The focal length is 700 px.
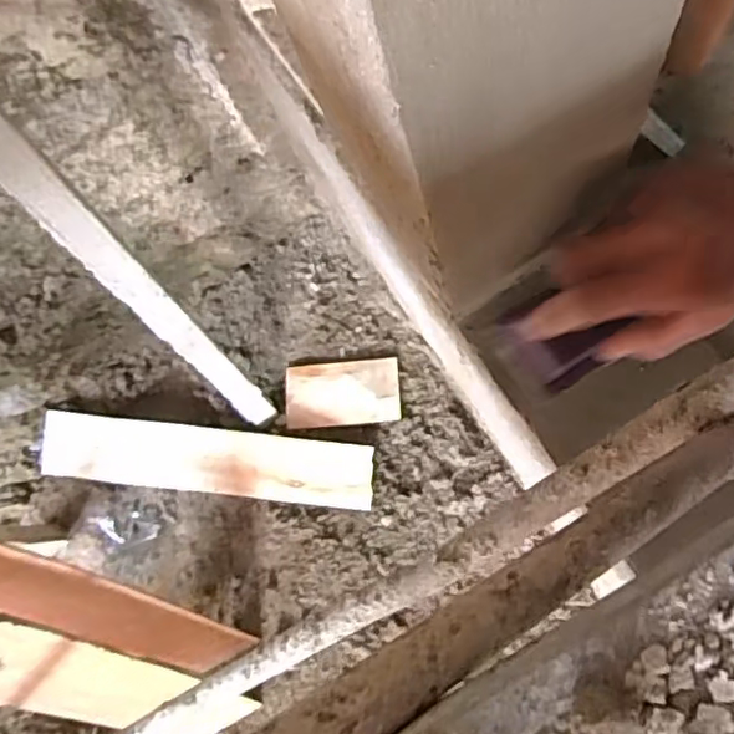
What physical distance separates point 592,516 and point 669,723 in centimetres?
8.9

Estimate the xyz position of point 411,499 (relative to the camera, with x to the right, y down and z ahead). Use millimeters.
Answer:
(80, 199, 1142)

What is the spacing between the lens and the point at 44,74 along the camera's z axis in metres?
0.704

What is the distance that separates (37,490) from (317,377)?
0.478 m

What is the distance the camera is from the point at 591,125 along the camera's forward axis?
0.306m

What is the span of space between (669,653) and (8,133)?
534 mm

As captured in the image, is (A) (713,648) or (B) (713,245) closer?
(A) (713,648)

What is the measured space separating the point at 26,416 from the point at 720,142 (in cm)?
122.5

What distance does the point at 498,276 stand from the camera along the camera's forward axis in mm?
442

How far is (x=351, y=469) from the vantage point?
45.80 inches

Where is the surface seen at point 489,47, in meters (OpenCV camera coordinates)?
(0.039, -0.101, 0.206)

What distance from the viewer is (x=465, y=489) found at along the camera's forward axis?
1108mm

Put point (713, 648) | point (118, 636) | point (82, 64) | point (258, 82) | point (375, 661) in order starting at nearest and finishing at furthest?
point (713, 648)
point (375, 661)
point (82, 64)
point (258, 82)
point (118, 636)

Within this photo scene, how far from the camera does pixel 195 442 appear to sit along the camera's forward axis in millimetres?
1180

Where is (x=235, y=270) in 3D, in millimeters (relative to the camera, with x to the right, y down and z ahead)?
(-206, -168, 1192)

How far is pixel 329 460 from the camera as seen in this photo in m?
1.166

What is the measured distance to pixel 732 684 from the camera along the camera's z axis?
0.584ft

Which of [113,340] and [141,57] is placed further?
[113,340]

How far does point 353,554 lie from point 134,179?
0.636 m

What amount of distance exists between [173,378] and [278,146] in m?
0.470

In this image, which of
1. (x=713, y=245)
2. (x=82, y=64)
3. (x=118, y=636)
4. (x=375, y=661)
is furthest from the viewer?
(x=118, y=636)

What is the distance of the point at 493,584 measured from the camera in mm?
238

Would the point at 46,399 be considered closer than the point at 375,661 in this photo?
No
